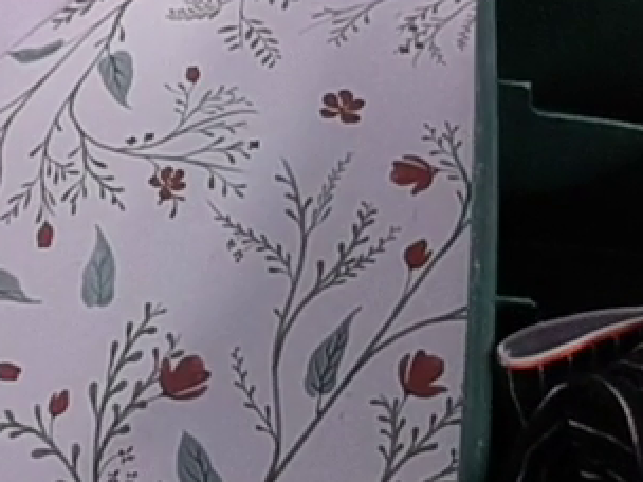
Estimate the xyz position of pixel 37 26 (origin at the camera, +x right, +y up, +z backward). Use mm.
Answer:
(-130, 99, -303)

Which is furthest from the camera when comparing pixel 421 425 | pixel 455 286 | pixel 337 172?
pixel 337 172

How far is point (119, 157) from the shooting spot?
26.4 centimetres

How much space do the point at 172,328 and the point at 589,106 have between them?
0.165 metres

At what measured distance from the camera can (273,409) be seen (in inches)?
8.46

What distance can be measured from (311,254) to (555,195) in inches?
3.22

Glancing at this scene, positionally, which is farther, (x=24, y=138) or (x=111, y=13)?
(x=111, y=13)

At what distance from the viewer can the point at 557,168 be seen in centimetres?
19.7

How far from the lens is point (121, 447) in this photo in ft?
0.691

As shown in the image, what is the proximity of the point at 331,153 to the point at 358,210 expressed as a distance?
0.026m

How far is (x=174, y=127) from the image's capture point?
270 mm

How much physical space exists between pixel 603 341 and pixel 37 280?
19.3 cm

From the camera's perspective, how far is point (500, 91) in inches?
6.82

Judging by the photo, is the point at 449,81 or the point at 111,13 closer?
the point at 449,81

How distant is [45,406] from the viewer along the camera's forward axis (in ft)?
0.715

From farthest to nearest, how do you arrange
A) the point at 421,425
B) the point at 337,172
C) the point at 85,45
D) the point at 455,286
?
the point at 85,45 > the point at 337,172 > the point at 455,286 > the point at 421,425

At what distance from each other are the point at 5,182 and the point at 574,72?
214 millimetres

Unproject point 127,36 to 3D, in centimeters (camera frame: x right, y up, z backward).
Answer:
(-8.3, 8.8, -29.6)

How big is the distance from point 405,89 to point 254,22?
0.239 feet

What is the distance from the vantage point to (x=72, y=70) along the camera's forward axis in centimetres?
28.9

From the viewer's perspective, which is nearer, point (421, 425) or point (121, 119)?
point (421, 425)

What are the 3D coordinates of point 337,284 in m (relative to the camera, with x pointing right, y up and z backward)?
(0.005, -0.014, -0.234)

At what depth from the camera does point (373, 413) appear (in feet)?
0.697
